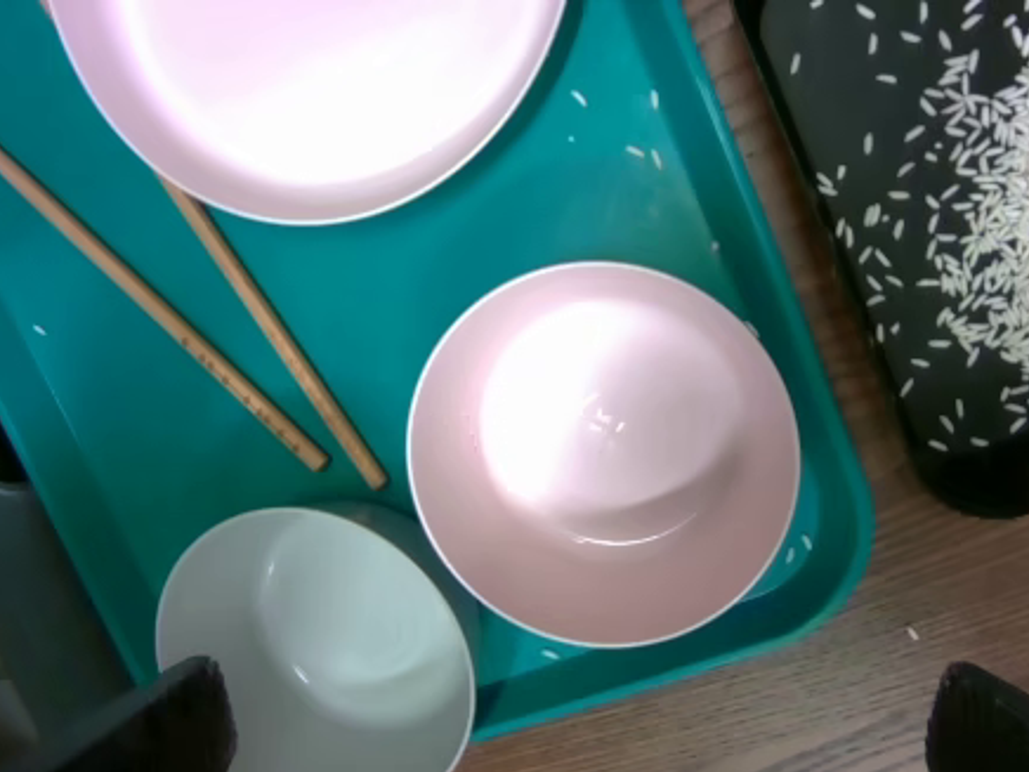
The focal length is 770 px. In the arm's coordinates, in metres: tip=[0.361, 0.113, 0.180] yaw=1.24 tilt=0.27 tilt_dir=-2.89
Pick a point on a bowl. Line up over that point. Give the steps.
Bowl: pixel (600, 447)
Going straight down, the gripper lands at: (658, 419)
Offset right in the image ≈ -0.021 m
Offset up in the image ≈ -0.010 m
Image right, in the arm's axes = (cos(yaw), sin(yaw)) = (cos(1.24), sin(1.24)) = (0.325, 0.946)
Image up, in the arm's axes = (-sin(yaw), cos(yaw)) = (-0.946, 0.325)
Move = offset right * image right + offset up * image up = -0.021 * (0.325, 0.946) + (-0.010) * (-0.946, 0.325) = (0.003, -0.023) m
Goal = tip + move = (0.361, 0.113) + (0.003, -0.023) = (0.364, 0.090) m
Distance to move = sqrt(0.003^2 + (-0.023)^2) = 0.023 m
Lined up before moving (within 0.02 m)? 0.023 >= 0.02, so no
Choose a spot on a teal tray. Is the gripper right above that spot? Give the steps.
Teal tray: pixel (149, 459)
Going straight down, the gripper lands at: (658, 419)
Offset right in the image ≈ -0.210 m
Offset up in the image ≈ -0.025 m
Image right, in the arm's axes = (cos(yaw), sin(yaw)) = (cos(1.24), sin(1.24)) = (0.325, 0.946)
Image up, in the arm's axes = (-sin(yaw), cos(yaw)) = (-0.946, 0.325)
Move = offset right * image right + offset up * image up = -0.210 * (0.325, 0.946) + (-0.025) * (-0.946, 0.325) = (-0.045, -0.207) m
Goal = tip + move = (0.361, 0.113) + (-0.045, -0.207) = (0.316, -0.094) m
Distance to move = sqrt((-0.045)^2 + (-0.207)^2) = 0.212 m
Lined up (within 0.02 m)? 0.212 >= 0.02, so no
